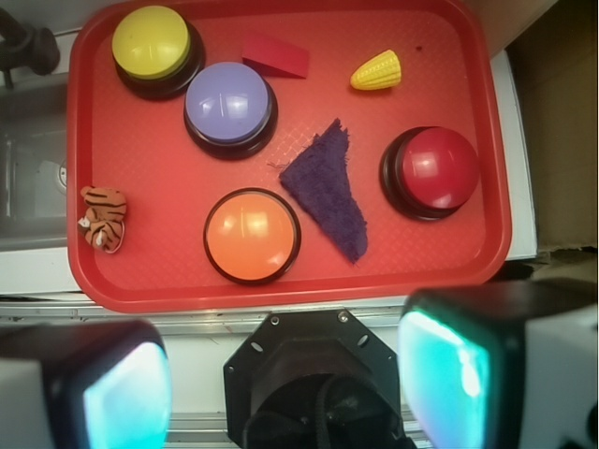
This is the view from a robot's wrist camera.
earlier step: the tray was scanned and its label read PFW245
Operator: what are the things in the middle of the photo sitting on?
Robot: a red plastic tray
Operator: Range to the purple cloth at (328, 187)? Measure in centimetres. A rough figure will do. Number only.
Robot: 28
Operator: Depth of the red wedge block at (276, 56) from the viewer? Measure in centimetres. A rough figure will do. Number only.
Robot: 29
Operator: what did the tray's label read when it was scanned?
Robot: PFW245
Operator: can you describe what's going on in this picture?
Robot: a red tray seen from above holds four round push buttons in yellow, lavender, orange and red, along with a dark purple cloth, a red wedge, a toy corn cob and a small striped tiger toy. part of a grey sink shows on the left, and the gripper's black base and two glowing blue-green fingers are at the bottom.
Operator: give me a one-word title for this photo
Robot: buttons
